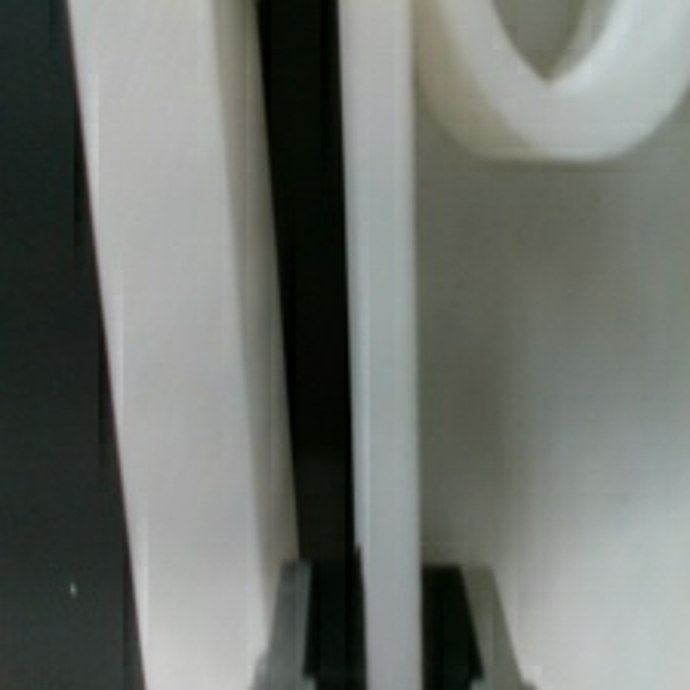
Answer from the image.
<question>What distance separates the spot at (78, 300) from the camera?</question>
<answer>The depth is 0.10 m.</answer>
<question>How far is the spot at (13, 509) from where the picture was taken?</question>
<answer>Maybe 0.11 m.</answer>
<question>Say the depth of the spot at (69, 207).</question>
<answer>About 0.10 m.</answer>
<question>Estimate the distance from the camera to the spot at (4, 639).</question>
<answer>Approximately 0.11 m.</answer>
<question>From where this photo was taken, how far away is the spot at (69, 306)?</question>
<answer>Somewhere near 0.10 m.</answer>
